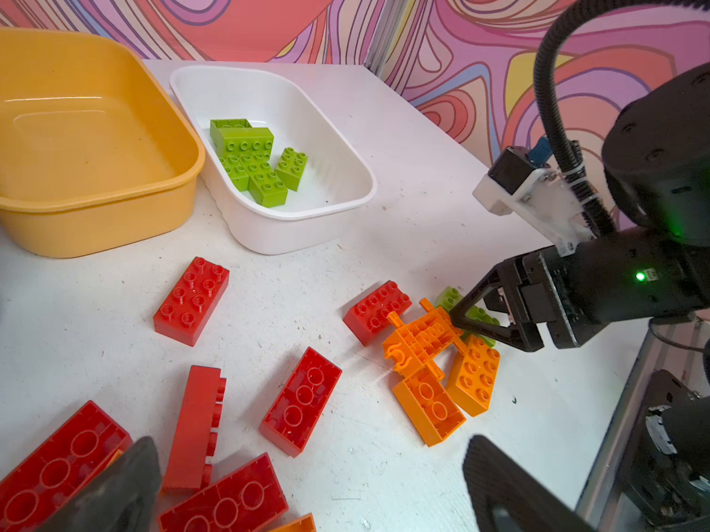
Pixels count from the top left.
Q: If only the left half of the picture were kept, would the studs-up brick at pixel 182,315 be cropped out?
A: no
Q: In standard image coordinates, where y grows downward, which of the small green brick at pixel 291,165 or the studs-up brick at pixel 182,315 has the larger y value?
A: the studs-up brick
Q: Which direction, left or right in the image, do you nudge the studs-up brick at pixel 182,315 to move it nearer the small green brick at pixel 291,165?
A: right
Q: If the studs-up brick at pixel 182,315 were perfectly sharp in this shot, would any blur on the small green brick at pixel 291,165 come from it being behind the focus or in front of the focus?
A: behind the focus
